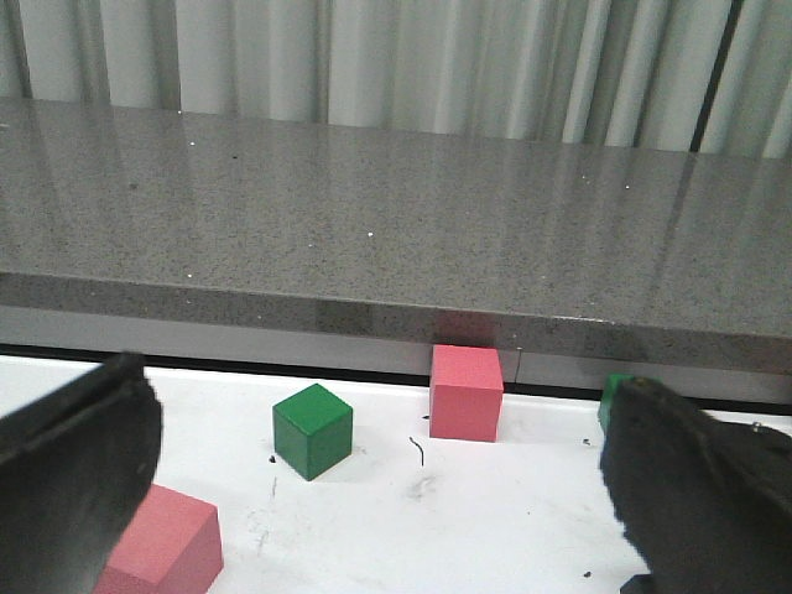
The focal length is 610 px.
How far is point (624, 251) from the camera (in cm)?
69.5
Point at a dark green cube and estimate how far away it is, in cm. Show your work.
Pixel: (312, 421)
Edges: (278, 452), (348, 406)
Apparent span = √((348 - 278)² + (452 - 406)²) = 84 px
Physical span ≈ 7.1 cm
Distance from the camera = focal length · physical span / apparent span = 610 · 7.1 / 84 = 51.6 cm
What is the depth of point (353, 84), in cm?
107.8
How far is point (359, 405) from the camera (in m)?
0.573
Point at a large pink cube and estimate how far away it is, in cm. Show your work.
Pixel: (465, 390)
Edges: (463, 438), (469, 348)
Apparent span = √((469 - 463)² + (438 - 348)²) = 90 px
Physical span ≈ 8.0 cm
Distance from the camera = focal length · physical span / apparent span = 610 · 8.0 / 90 = 54.2 cm
